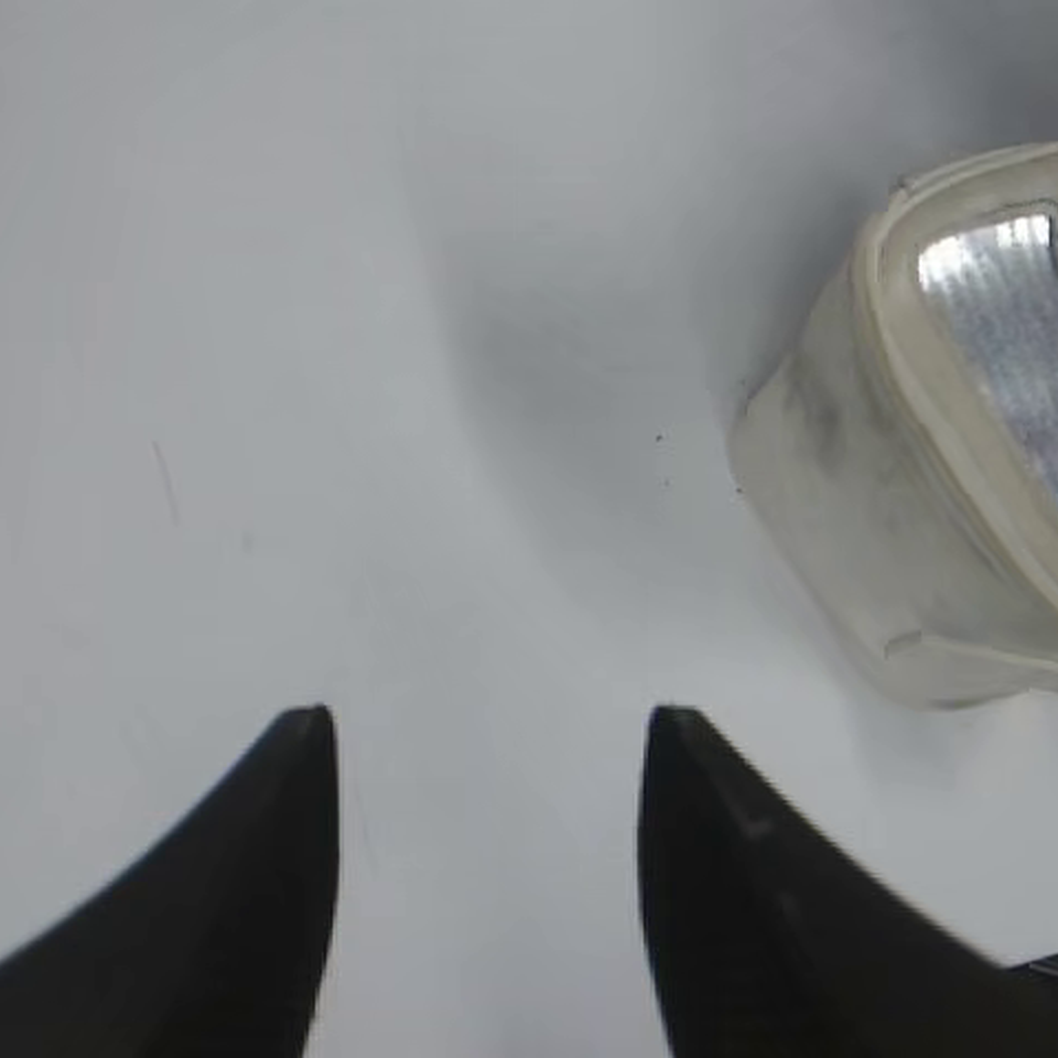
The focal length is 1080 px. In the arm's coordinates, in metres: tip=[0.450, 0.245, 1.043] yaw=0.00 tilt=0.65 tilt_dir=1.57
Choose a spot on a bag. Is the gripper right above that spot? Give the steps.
Bag: pixel (951, 463)
Going straight down, the gripper lands at: (475, 807)
Error right in the picture ≈ 0.119 m
Error up in the picture ≈ 0.085 m
Picture right, in the arm's axes = (cos(yaw), sin(yaw)) = (cos(0.00), sin(0.00)) = (1.000, 0.000)
Picture up, in the arm's axes = (-sin(yaw), cos(yaw)) = (0.000, 1.000)
Move = error right × picture right + error up × picture up = 0.119 × (1.000, 0.000) + 0.085 × (0.000, 1.000) = (0.119, 0.085) m
Goal = tip + move = (0.450, 0.245) + (0.119, 0.085) = (0.569, 0.330) m
Length of the move = √(0.119² + 0.085²) = 0.146 m
Lined up (within 0.02 m)? 0.146 ≥ 0.02, so no
